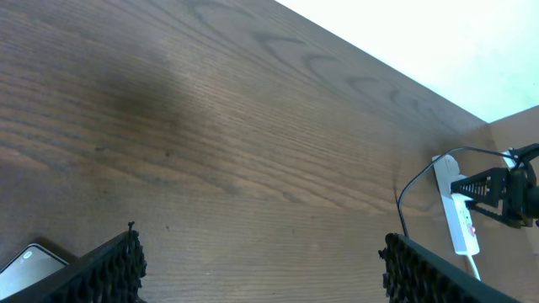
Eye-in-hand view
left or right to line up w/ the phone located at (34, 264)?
left
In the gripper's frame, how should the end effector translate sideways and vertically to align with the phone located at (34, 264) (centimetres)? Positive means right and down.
(-17.2, 8.9)
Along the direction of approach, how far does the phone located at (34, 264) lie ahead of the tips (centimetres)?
7.0
